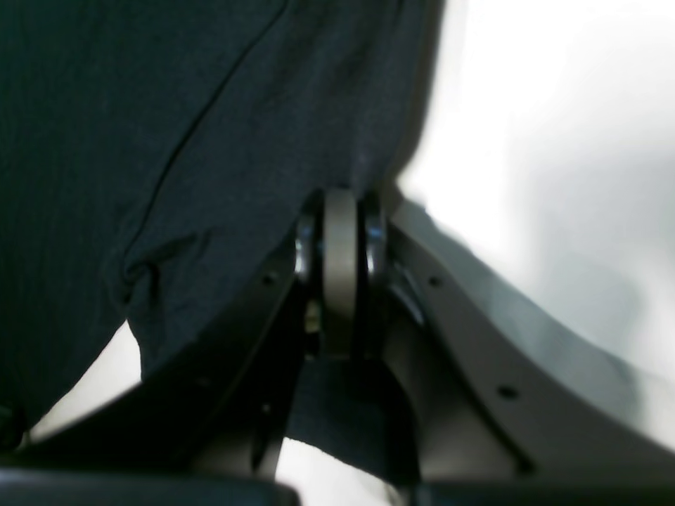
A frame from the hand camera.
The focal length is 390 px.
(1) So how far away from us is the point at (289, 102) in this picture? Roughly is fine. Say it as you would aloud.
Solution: five inches
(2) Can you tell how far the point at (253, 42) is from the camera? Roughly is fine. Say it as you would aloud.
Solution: six inches
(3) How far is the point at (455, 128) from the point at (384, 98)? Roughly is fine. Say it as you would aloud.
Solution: one inch
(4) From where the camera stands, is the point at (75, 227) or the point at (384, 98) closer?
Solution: the point at (384, 98)
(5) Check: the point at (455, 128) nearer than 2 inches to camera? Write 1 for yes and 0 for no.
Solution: 0
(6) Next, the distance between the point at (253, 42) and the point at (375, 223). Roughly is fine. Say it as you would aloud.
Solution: four inches
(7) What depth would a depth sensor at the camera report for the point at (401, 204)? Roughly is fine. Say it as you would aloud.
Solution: four inches
